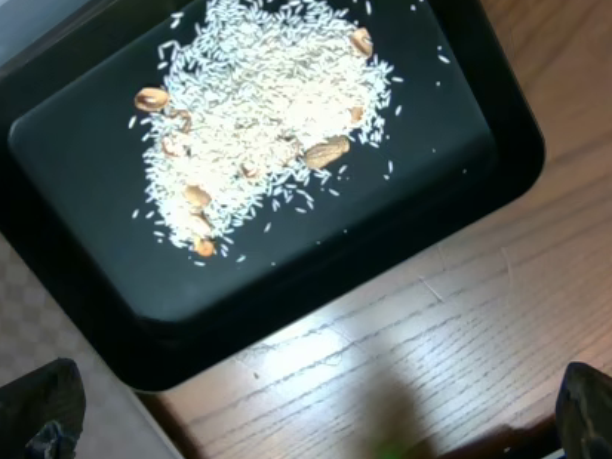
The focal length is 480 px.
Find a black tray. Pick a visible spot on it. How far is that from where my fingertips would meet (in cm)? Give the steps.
Where the fingertips would meet: at (313, 403), depth ~ 9.5 cm
Black tray: at (43, 148), depth ~ 28.1 cm
Forward = object depth - fingertip depth = 28.1 - 9.5 = 18.6 cm
Right of the fingertips ~ -15.9 cm
Down from the fingertips ~ -8.1 cm
Distance = sqrt(forward**2 + right**2 + down**2) = sqrt(18.6**2 + (-15.9)**2 + (-8.1)**2) = 25.8 cm
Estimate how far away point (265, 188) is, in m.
0.29
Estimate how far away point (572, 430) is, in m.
0.09
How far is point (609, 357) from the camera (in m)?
0.33
